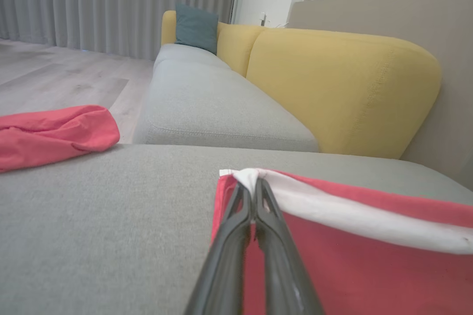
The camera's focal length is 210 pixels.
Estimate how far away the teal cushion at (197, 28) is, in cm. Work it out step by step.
Physical size ≈ 43.1 cm
Opposite edges: (176, 22), (216, 34)
Apparent size = √((216 - 176)² + (34 - 22)²) = 42 px
Distance from the camera = focal length · physical size / apparent size = 210 · 43.1 / 42 = 215.5 cm
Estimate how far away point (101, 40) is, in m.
2.843
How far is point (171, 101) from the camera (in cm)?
64.0
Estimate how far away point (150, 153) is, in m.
0.348
